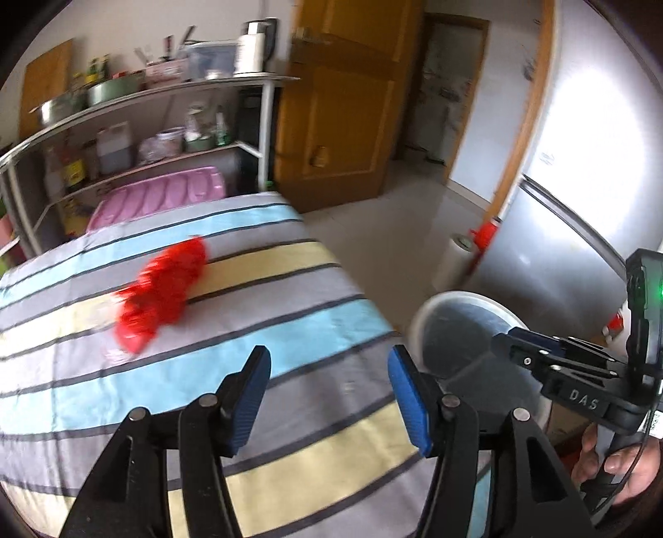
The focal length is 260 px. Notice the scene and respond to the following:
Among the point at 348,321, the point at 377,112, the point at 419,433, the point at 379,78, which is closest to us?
the point at 419,433

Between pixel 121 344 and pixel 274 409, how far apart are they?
0.132 m

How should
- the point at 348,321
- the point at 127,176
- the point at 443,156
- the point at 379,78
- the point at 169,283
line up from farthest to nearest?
the point at 443,156 > the point at 379,78 > the point at 127,176 > the point at 348,321 > the point at 169,283

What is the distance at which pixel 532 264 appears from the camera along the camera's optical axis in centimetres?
56.6

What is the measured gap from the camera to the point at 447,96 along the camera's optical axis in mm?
2481

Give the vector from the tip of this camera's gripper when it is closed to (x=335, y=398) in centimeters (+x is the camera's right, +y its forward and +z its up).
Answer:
(0.6, 4.5, -4.9)

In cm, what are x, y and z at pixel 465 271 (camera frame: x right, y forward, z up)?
(55.2, 92.3, 5.3)

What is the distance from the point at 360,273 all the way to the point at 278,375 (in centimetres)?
92.1

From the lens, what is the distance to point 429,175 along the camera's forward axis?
8.041 feet

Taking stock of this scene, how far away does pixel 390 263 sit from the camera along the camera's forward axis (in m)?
1.166

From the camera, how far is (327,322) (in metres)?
0.225

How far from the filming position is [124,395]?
0.456ft

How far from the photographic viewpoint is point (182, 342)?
0.186 meters

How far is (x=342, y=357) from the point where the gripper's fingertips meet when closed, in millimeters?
76

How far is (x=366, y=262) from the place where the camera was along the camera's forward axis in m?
1.139

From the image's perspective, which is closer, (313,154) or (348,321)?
(348,321)

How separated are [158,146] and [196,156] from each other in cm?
20.0

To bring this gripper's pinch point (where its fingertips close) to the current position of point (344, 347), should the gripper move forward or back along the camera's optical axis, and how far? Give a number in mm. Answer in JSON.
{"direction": "forward", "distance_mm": 79}

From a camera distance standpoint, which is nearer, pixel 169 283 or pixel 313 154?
pixel 169 283

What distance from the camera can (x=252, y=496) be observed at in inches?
4.49

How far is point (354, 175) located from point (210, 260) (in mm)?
1336

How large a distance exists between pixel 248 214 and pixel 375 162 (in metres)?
1.343

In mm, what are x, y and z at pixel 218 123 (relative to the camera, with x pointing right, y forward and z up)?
(-492, 899, 723)

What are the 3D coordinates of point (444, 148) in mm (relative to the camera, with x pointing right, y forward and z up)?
(1671, 2996, 1953)

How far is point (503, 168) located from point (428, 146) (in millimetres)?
1456

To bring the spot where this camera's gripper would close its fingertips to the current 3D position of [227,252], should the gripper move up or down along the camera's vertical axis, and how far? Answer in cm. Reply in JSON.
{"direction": "up", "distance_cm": 7.1}
